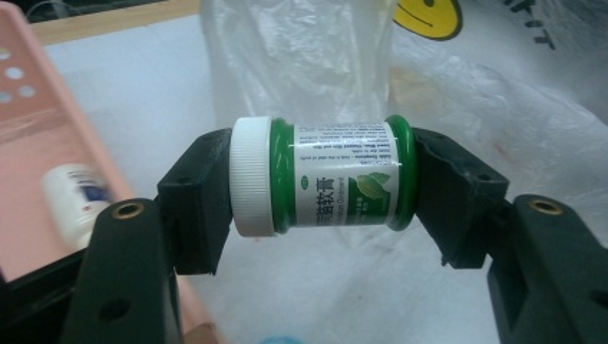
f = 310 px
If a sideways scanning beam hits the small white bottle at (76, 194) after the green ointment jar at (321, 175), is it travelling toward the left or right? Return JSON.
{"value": "left"}
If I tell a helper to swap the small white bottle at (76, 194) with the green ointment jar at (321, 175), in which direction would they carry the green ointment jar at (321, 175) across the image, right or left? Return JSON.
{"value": "left"}
